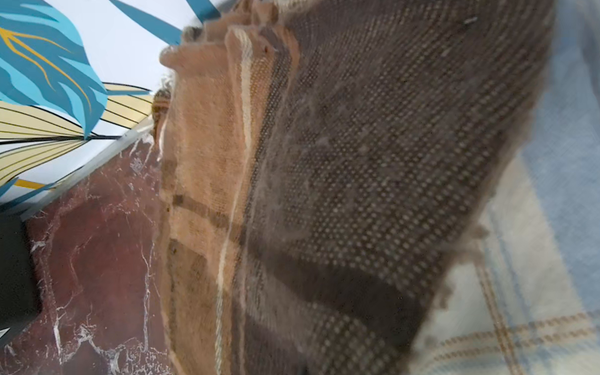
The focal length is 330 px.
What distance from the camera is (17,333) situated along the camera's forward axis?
502mm

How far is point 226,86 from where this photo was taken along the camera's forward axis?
242 millimetres

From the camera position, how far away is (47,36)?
27.5cm

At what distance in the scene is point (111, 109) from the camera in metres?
0.384

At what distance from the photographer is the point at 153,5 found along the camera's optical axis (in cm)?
27.0

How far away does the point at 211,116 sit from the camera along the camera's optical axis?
25.1cm

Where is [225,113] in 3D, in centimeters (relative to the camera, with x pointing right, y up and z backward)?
(-5.2, 5.0, -24.1)

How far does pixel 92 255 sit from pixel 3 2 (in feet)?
0.893

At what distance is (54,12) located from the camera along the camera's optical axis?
25.6 cm

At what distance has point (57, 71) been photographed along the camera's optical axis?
312mm

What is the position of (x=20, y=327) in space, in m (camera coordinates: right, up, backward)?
(-0.365, -0.170, -0.490)

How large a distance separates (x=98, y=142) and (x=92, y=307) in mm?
184

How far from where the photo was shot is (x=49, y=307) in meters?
0.478

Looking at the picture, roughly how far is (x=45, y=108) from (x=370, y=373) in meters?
0.401

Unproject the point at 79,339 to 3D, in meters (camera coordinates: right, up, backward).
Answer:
(-0.260, -0.167, -0.438)

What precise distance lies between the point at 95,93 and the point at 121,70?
0.044 m
